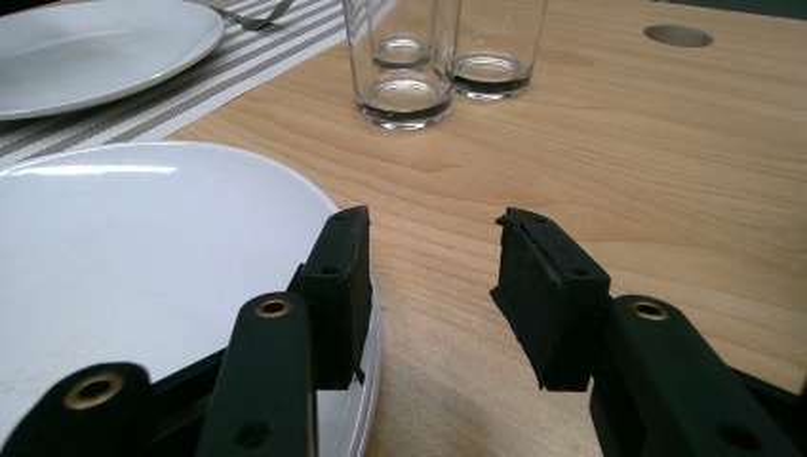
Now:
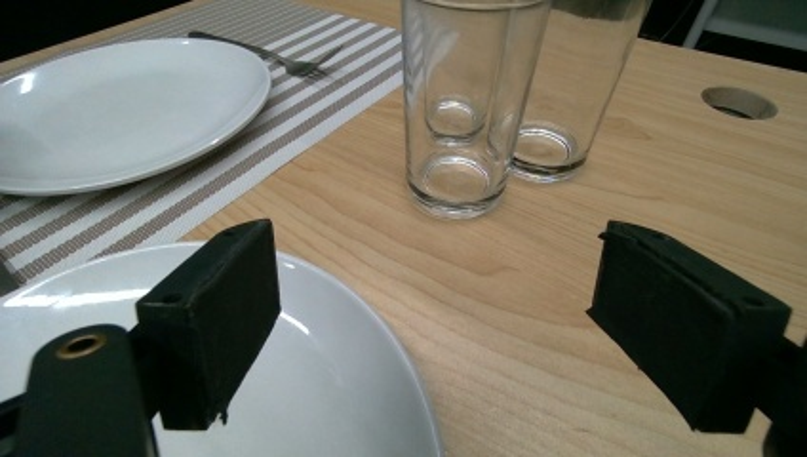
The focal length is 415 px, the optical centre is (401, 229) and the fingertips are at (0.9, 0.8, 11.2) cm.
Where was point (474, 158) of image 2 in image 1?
[421, 80]
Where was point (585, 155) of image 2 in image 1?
[528, 75]
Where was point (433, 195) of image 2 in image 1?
[379, 107]
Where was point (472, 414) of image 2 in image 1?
[412, 277]
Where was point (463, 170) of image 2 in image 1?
[410, 90]
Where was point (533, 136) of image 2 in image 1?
[481, 63]
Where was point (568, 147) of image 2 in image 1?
[513, 69]
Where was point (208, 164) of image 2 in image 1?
[158, 101]
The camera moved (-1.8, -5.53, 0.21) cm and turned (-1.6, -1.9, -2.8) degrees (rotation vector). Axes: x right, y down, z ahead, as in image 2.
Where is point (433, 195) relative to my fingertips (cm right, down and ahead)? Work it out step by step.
In image 1: (379, 107)
Lens distortion: small
Without the rotation = (379, 107) rotated by (1.6, 1.9, 2.8) degrees = (399, 94)
Parallax in y = 94 − 195 = -101 px
Pixels from centre = 94 − 229 = -135 px
Depth = (focal length × move down − pixels from centre × move ahead) ÷ parallax = (415 × (-5.53) − (-135) × 0.21) ÷ (-101) = (-2294.95 − (-28.35)) ÷ (-101) = -2266.6 ÷ (-101) = 22.4 cm
Right of the camera = (x − centre x) × depth ÷ focal length = (433 − 401) × 22.4 ÷ 415 = 1.7 cm
Down from the camera = (y − centre y) × depth ÷ focal length = (195 − 229) × 22.4 ÷ 415 = -1.8 cm
From the fingertips = (right, down, depth) − fingertips = (1.7, -1.8, 22.4) − (0.9, 0.8, 11.2) = (0.8, -2.6, 11.2) cm
Between the fingers? no
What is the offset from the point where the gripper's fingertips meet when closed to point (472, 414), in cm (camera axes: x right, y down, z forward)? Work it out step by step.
In image 1: (412, 277)
Lens distortion: small
Without the rotation = (412, 277) rotated by (1.6, 1.9, 2.8) degrees = (424, 266)
Parallax in y = 266 − 414 = -148 px
Pixels from centre = 266 − 229 = 37 px
Depth = (focal length × move down − pixels from centre × move ahead) ÷ parallax = (415 × (-5.53) − 37 × 0.21) ÷ (-148) = (-2294.95 − 7.77) ÷ (-148) = -2302.72 ÷ (-148) = 15.6 cm
Right of the camera = (x − centre x) × depth ÷ focal length = (472 − 401) × 15.6 ÷ 415 = 2.7 cm
Down from the camera = (y − centre y) × depth ÷ focal length = (414 − 229) × 15.6 ÷ 415 = 7.0 cm
From the fingertips = (right, down, depth) − fingertips = (2.7, 7.0, 15.6) − (0.9, 0.8, 11.2) = (1.8, 6.2, 4.4) cm
Between the fingers? no
